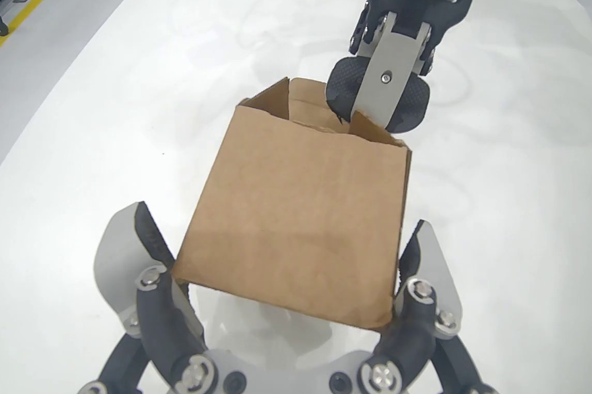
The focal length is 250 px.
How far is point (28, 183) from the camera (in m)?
0.181
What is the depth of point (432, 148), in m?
0.208
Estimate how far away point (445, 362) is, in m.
0.072
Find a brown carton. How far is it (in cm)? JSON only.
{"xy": [297, 218], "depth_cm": 9.8}
